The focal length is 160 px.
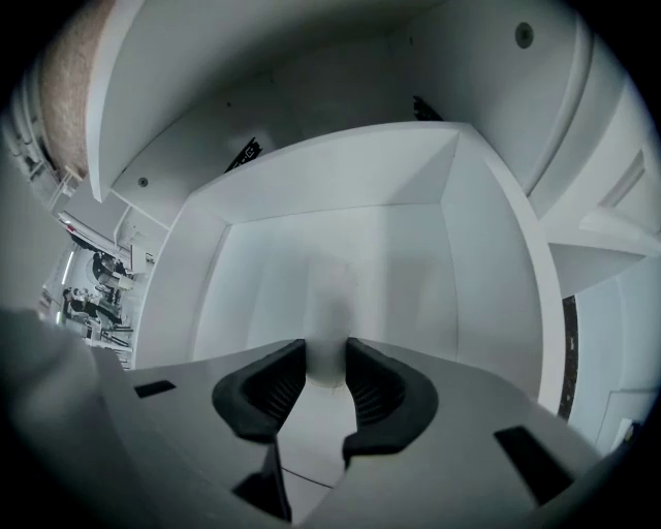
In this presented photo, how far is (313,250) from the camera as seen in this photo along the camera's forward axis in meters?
0.149

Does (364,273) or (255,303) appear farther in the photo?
(255,303)

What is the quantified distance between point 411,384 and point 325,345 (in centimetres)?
6.3

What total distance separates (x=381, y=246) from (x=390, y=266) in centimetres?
1.9

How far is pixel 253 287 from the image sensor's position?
0.529 feet

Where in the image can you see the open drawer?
(309, 192)

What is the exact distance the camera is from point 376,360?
0.071m

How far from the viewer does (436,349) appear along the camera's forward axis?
0.288ft

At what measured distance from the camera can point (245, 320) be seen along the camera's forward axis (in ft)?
0.495

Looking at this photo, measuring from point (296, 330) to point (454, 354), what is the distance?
12.5cm

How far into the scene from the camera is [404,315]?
105 millimetres

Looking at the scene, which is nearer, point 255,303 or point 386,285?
point 386,285

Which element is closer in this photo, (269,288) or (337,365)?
(337,365)

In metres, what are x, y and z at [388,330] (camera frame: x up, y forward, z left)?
(-0.051, 0.105, -0.045)

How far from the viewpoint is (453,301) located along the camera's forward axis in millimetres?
94

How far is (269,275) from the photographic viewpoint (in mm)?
160

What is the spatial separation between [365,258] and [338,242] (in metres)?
0.030

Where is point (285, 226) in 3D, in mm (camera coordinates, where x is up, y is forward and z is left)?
(38, 172, 48)
